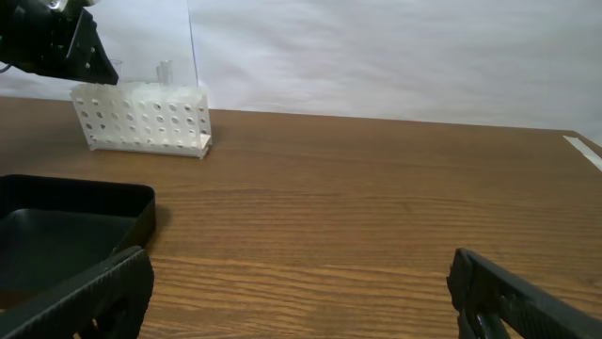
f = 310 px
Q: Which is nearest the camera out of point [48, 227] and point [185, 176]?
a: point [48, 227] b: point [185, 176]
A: a
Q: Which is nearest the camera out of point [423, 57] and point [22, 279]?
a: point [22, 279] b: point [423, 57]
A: a
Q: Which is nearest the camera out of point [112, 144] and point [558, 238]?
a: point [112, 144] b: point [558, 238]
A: b
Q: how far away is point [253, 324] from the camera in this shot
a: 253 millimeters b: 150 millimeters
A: a
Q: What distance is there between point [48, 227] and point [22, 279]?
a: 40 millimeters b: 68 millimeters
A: b
